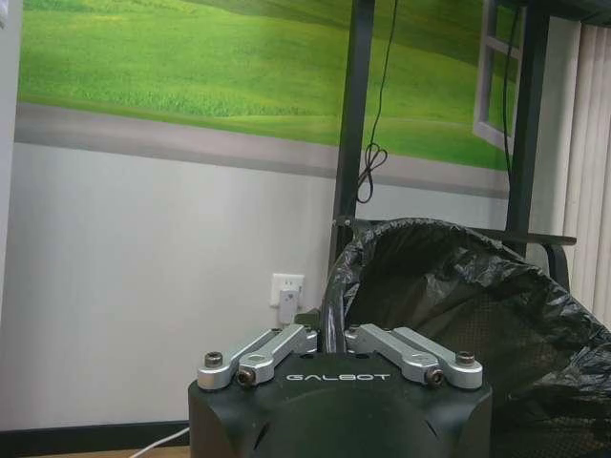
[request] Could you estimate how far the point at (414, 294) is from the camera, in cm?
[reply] About 27.8 centimeters from the camera.
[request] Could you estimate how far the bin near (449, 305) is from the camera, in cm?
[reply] About 27.9 centimeters from the camera.
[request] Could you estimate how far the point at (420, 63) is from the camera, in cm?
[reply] About 103.4 centimeters from the camera.
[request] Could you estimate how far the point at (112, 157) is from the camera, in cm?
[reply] About 84.1 centimeters from the camera.
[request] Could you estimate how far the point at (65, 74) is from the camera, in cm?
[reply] About 80.8 centimeters from the camera.
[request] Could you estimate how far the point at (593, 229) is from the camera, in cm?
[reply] About 103.3 centimeters from the camera.
